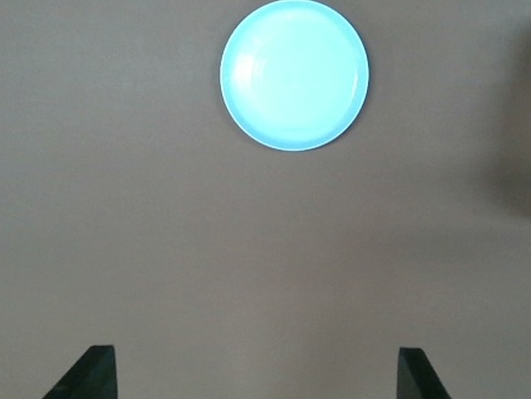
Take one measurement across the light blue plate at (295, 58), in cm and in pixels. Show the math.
Physical size ~ 18.5 cm
Opposite edges: (221, 74), (368, 74)
Size in the image = 368 - 221 = 147 px
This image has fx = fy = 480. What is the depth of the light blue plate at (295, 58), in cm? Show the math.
Distance = focal length * physical size / size in the image = 480 * 18.5 / 147 = 60.4 cm
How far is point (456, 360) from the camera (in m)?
0.673
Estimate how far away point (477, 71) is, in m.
0.601
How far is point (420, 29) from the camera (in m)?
0.596
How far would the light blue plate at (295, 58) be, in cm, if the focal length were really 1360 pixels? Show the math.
Distance = focal length * physical size / size in the image = 1360 * 18.5 / 147 = 171.2 cm
